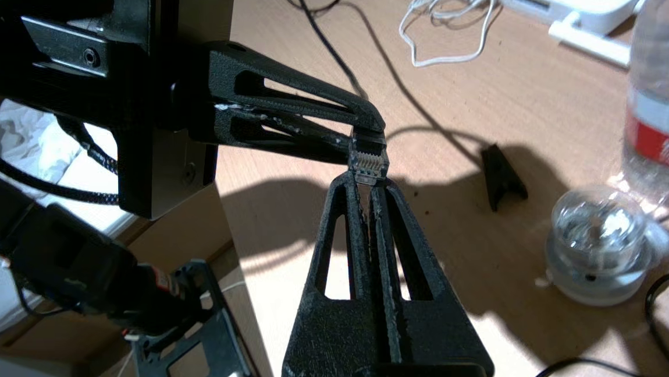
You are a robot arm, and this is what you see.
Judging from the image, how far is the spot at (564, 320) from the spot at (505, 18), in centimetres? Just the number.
32.1
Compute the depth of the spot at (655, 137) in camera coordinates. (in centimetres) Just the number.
21.7
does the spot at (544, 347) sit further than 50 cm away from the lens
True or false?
false
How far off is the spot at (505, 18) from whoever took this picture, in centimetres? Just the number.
41.4
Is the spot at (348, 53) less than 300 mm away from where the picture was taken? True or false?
false
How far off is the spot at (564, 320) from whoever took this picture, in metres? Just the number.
0.256
